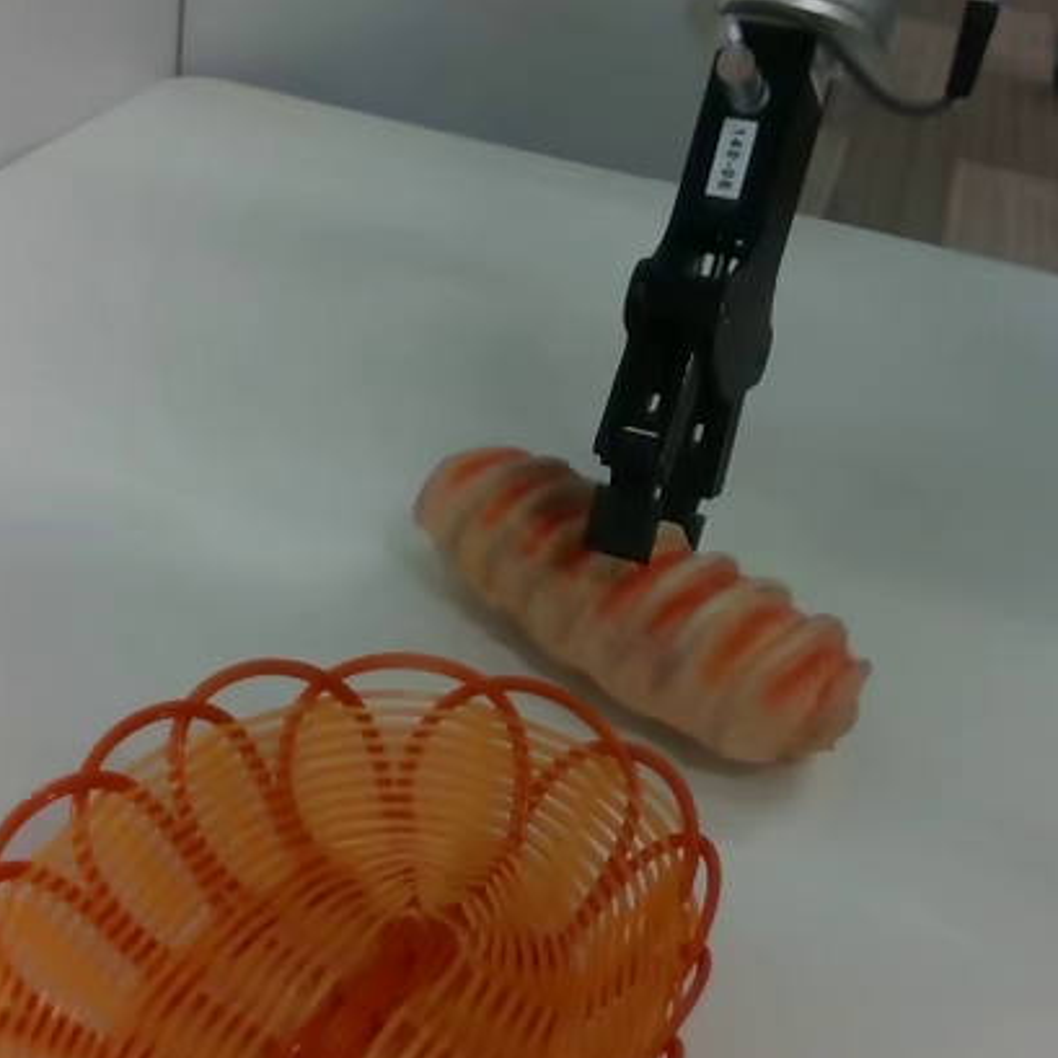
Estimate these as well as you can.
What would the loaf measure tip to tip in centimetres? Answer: It's 14.3 centimetres long.
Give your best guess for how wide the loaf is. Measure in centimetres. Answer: About 4.8 centimetres, judging by the image.
